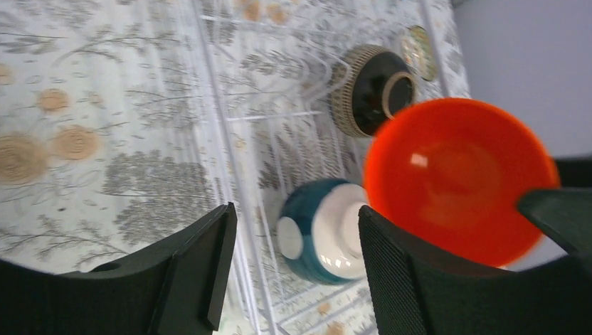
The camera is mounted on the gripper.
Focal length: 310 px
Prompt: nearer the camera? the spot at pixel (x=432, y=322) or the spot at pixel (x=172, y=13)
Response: spot at pixel (x=432, y=322)

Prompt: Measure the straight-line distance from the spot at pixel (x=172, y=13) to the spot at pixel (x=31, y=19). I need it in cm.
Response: 11.8

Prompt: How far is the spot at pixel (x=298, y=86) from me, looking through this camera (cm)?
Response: 39.6

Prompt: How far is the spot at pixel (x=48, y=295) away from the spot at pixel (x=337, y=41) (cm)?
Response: 46.6

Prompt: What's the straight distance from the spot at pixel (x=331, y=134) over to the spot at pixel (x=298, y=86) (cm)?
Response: 7.7

